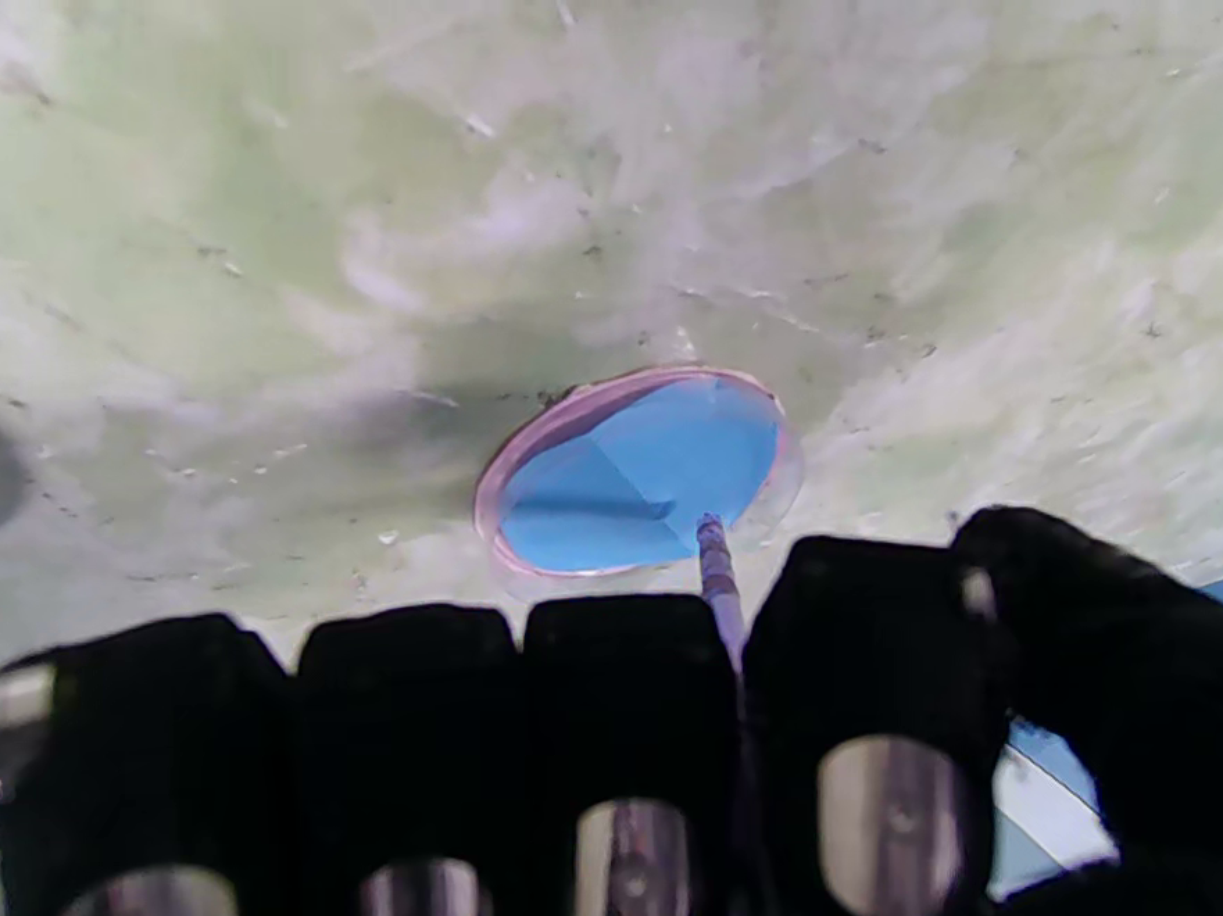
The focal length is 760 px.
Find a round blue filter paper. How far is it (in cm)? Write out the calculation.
Location: (610, 497)
Endpoints: (519, 558), (780, 412)
Apparent span = sqrt((780 - 519)**2 + (558 - 412)**2) = 299 px
Physical span ~ 8.2 cm
Depth = focal length * physical span / apparent span = 760 * 8.2 / 299 = 20.8 cm
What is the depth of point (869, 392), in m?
0.21
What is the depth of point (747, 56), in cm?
12.2
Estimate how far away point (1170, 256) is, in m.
0.20
